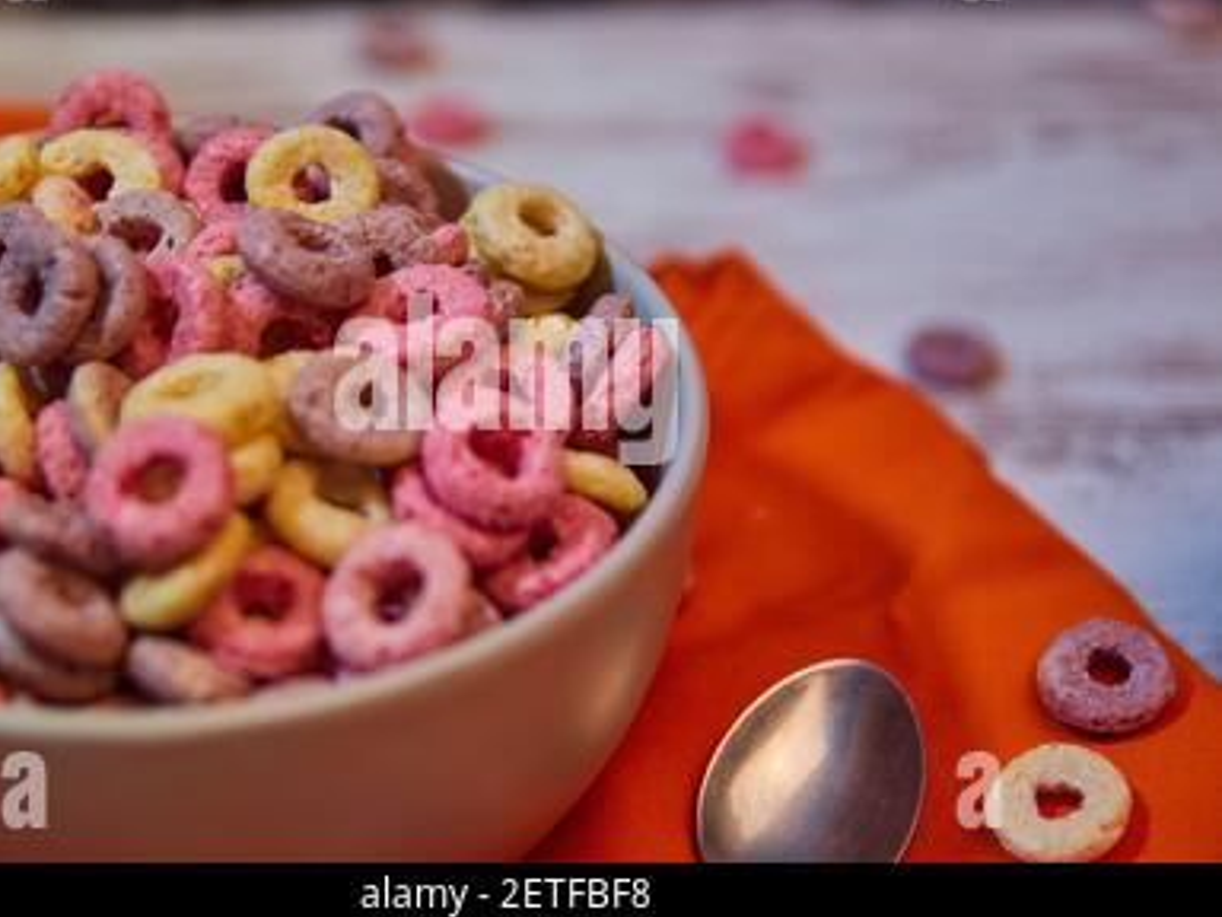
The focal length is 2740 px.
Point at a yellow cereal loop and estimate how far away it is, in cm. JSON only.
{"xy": [208, 396], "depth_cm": 31.9}
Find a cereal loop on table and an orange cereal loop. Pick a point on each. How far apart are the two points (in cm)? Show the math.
Cereal loop on table: pixel (1058, 803), depth ≈ 36.4 cm
Orange cereal loop: pixel (310, 154), depth ≈ 36.7 cm
Difference in the image plane ≈ 13.2 cm
Depth difference = 36.7 − 36.4 = 0.3 cm
Total distance = √(difference in the image plane² + depth difference²) = √(13.2² + 0.3²) = 13.2 cm
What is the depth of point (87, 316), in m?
0.331
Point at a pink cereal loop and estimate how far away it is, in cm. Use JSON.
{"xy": [265, 616], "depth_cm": 32.0}
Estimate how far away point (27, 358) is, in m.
0.330
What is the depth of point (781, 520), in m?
0.419
